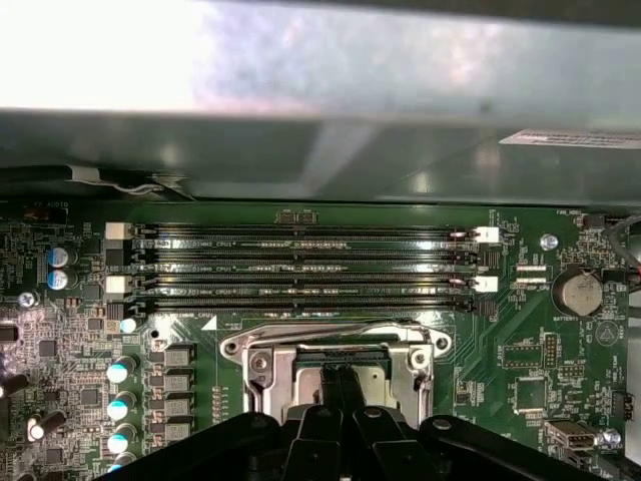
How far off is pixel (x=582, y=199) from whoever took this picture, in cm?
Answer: 16.6
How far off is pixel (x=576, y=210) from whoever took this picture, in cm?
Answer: 18.4
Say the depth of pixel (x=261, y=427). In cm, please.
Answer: 10.5
